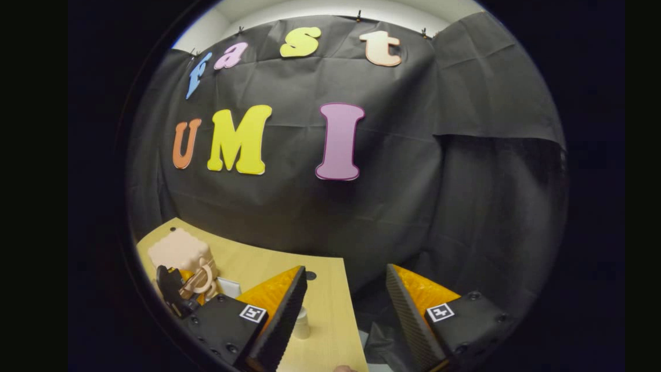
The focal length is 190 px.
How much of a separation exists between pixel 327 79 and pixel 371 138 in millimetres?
353

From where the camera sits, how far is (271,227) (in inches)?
30.01

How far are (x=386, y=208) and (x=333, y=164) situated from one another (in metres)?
0.298

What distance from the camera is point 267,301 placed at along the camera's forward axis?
0.275ft

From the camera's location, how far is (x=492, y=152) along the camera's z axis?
49.4 centimetres

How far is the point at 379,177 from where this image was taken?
753 mm

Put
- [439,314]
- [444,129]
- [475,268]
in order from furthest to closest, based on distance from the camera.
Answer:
[444,129], [475,268], [439,314]

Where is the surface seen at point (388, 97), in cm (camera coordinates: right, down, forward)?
(23.4, -42.7, 70.2)

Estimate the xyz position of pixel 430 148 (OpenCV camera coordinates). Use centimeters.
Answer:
(44.1, -20.0, 75.3)

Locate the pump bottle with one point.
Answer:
[300, 325]

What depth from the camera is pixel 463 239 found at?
587mm

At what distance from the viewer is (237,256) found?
26.76 inches

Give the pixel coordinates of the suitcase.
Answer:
(181, 255)

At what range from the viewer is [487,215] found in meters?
0.503

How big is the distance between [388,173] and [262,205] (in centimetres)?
53.9

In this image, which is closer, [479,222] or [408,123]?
[479,222]

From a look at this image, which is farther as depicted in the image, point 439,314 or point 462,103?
point 462,103

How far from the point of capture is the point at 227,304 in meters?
0.066

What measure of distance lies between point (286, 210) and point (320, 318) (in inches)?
18.97
